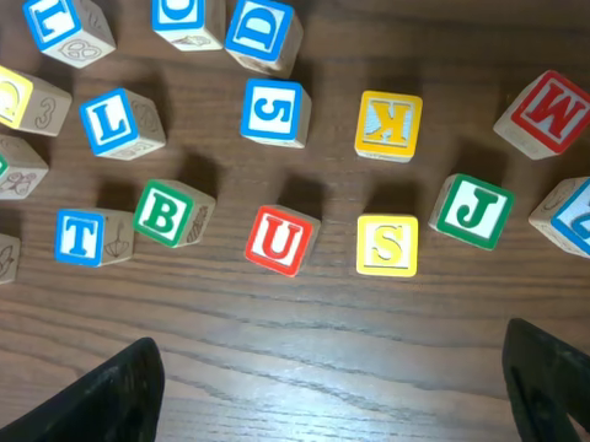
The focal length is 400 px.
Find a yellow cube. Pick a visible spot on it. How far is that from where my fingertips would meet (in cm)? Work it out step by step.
Where the fingertips would meet: at (319, 365), depth ≈ 9.5 cm
Yellow cube: at (391, 111), depth ≈ 19.7 cm
Forward = object depth − fingertip depth = 19.7 − 9.5 = 10.2 cm
Right of the fingertips ≈ 3.5 cm
Down from the fingertips ≈ -8.8 cm
Total distance = √(forward² + right² + down²) = √(10.2² + 3.5² + (-8.8)²) = 13.9 cm
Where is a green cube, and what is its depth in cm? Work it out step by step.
Position in the image: (473, 206)
Opposite edges: (460, 239), (483, 182)
Apparent size = √((483 − 460)² + (239 − 182)²) = 61 px
Actual size ≈ 3.0 cm
Distance from the camera = focal length × actual size / apparent size = 400 × 3.0 / 61 = 19.7 cm
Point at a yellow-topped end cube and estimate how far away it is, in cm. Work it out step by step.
Position in the image: (386, 231)
Opposite edges: (386, 275), (388, 215)
Apparent size = √((388 − 386)² + (275 − 215)²) = 60 px
Actual size ≈ 3.0 cm
Distance from the camera = focal length × actual size / apparent size = 400 × 3.0 / 60 = 20.0 cm
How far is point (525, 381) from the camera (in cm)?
8.7
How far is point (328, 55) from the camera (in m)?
0.230
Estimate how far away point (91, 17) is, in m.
0.232
